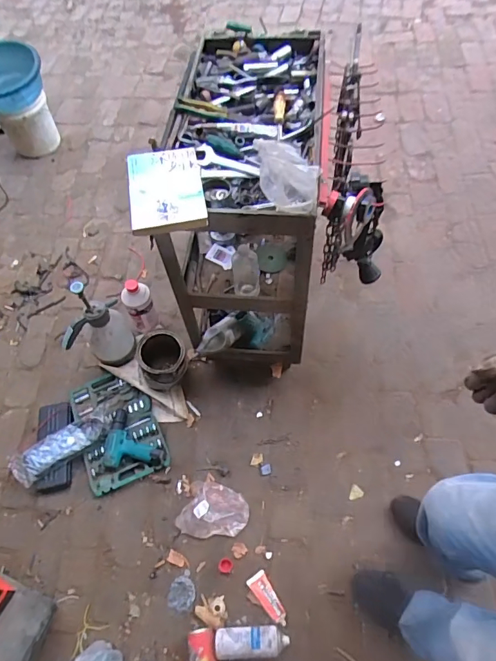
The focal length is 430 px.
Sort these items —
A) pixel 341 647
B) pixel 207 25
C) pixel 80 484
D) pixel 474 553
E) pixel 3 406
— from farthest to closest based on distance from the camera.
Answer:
pixel 207 25
pixel 3 406
pixel 80 484
pixel 341 647
pixel 474 553

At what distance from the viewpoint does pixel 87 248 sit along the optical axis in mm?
1659

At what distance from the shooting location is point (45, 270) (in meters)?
1.615

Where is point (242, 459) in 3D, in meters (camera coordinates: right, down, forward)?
(-0.017, 0.395, 1.317)

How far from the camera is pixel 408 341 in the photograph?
1494 millimetres

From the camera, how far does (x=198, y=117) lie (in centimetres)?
96.7

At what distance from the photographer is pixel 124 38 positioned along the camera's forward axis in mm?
1947

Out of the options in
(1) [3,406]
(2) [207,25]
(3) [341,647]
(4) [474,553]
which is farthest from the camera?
(2) [207,25]

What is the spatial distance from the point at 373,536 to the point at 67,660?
0.867m

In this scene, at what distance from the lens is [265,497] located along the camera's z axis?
1271 millimetres

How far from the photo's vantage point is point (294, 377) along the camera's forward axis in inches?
56.39

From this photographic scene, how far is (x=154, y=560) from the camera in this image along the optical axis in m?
1.209

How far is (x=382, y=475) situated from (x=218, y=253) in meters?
0.813

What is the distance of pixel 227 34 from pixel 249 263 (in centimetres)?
56.5

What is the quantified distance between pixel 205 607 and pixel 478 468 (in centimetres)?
88.2

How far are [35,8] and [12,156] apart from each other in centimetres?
81.0

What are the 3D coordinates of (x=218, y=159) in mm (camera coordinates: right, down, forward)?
(-63, -369, 928)

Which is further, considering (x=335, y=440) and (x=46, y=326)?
(x=46, y=326)

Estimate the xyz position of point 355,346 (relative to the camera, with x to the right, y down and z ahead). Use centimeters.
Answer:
(37.2, 5.7, 149.2)

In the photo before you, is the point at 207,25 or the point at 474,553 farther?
the point at 207,25

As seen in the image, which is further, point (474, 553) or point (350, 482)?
point (350, 482)

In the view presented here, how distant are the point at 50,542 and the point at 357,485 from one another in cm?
90.3

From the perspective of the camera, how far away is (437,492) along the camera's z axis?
0.747 m
